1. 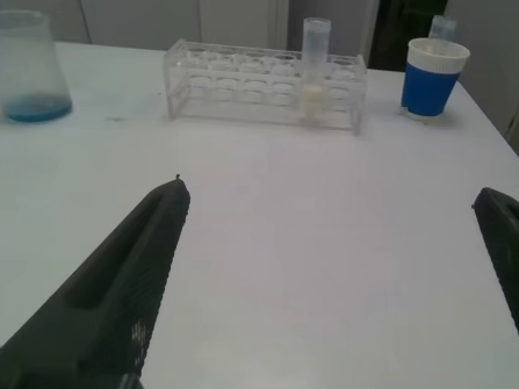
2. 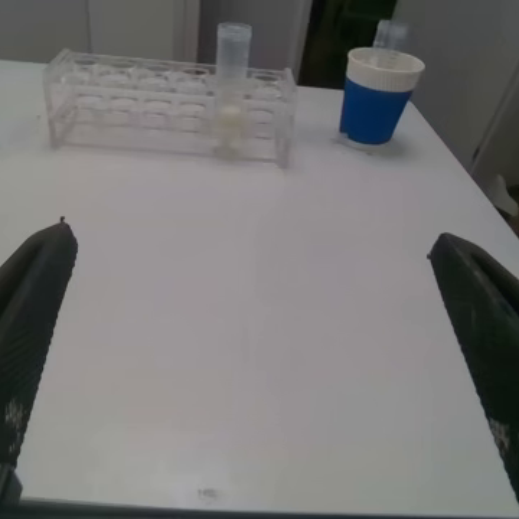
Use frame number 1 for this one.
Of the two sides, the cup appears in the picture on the right.
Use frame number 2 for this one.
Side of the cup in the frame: right.
